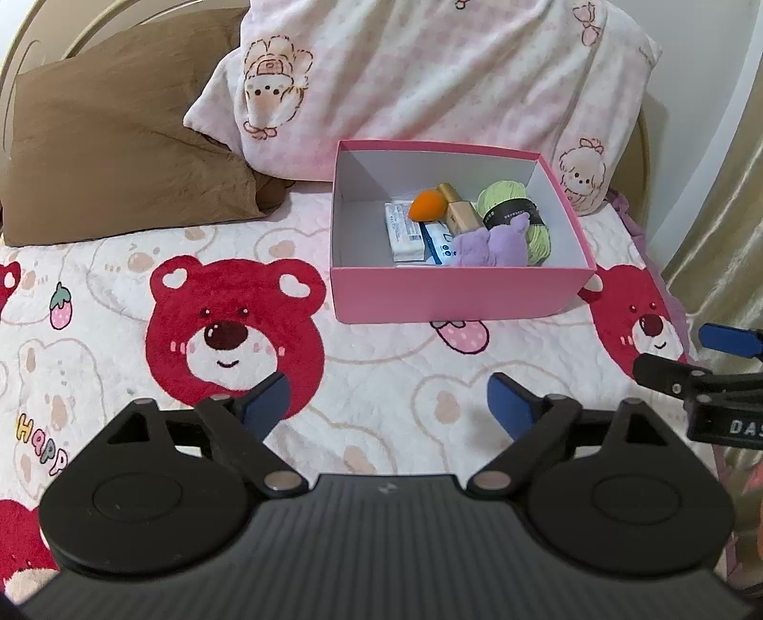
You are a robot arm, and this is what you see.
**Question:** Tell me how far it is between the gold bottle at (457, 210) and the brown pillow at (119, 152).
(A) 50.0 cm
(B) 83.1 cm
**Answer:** (A)

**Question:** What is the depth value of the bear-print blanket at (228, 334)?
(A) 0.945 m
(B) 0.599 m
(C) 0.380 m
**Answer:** (C)

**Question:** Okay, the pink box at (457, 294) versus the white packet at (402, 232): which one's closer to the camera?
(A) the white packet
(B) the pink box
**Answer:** (B)

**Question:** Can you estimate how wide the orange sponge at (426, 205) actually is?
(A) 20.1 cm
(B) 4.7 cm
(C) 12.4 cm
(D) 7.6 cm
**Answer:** (B)

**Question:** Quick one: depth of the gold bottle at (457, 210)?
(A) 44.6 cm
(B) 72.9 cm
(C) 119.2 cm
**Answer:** (A)

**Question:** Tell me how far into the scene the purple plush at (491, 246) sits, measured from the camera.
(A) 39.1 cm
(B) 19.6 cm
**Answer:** (A)

